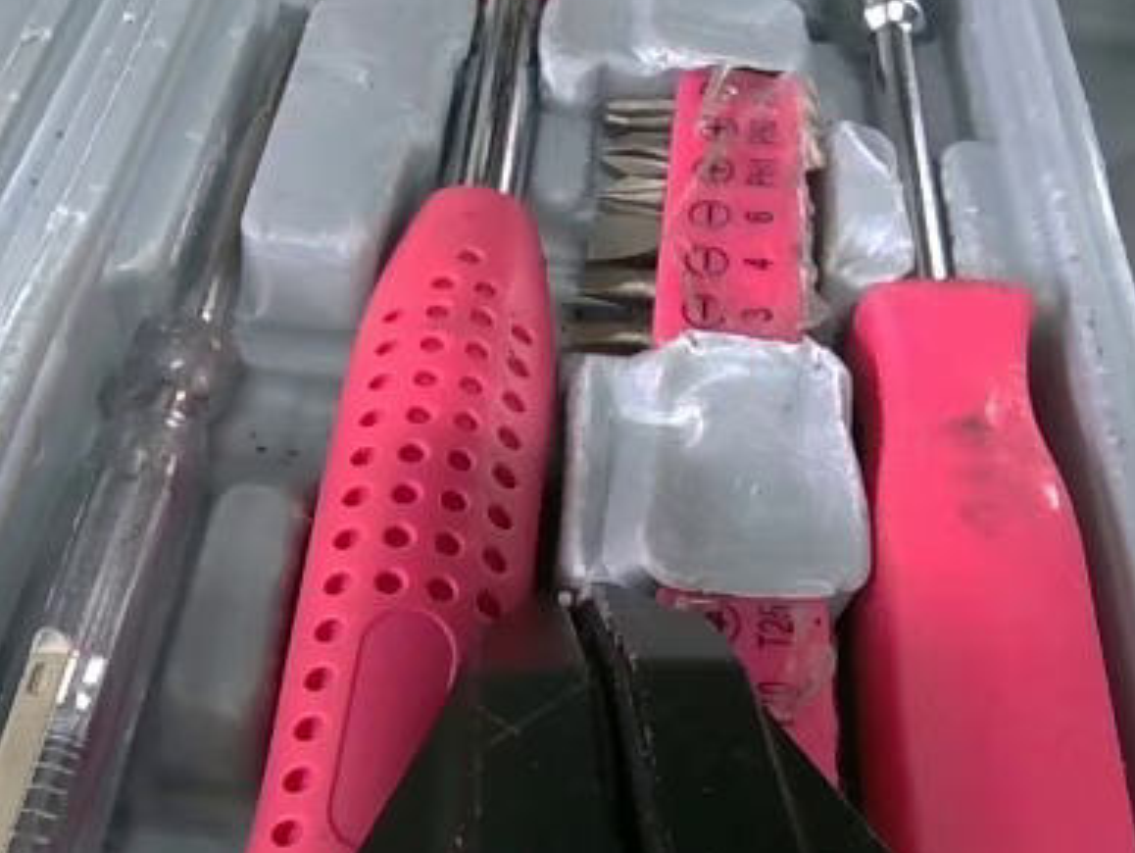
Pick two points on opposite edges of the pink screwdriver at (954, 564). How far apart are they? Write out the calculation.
Real span ≈ 2.0 cm
Opposite edges: (873, 580), (1084, 541)
Span in the image = √((1084 − 873)² + (580 − 541)²) = 215 px
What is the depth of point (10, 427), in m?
0.11
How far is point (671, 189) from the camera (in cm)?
13.0
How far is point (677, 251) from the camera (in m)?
0.12
